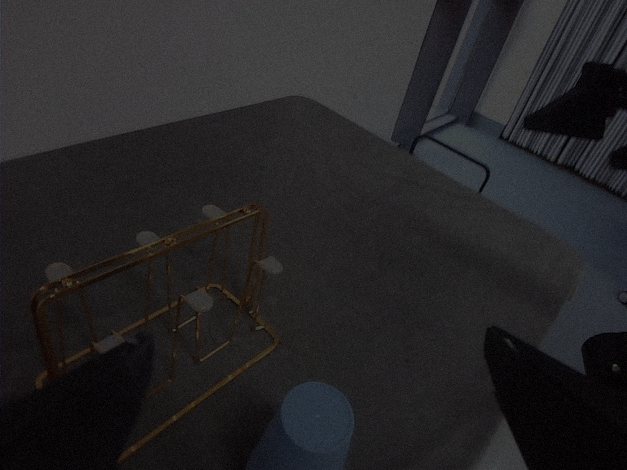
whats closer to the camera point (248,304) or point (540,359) Comparing point (248,304) with point (540,359), the nearer to the camera is point (540,359).
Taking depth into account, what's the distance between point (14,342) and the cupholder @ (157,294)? Measured in 3D, the distance from point (14,342) to the cupholder @ (157,294) is 15.7 cm.
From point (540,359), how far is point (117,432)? The direct distance between point (540,359) and point (117,432) works out to 9.9 cm.
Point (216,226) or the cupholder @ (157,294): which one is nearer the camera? Of point (216,226) and the cupholder @ (157,294), the one in front from the camera's view is point (216,226).
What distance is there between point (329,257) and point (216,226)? Straight-line distance, point (329,257) to point (216,226): 30.3 cm.
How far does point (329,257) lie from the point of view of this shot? In camera coordinates, point (329,257) has a depth of 71.2 cm.
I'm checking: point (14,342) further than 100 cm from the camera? nope
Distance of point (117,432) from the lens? Relative to the camera, point (117,432) sits at a depth of 10.5 cm.
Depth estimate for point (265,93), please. The range from the camera to point (265,93) is 109.5 cm.
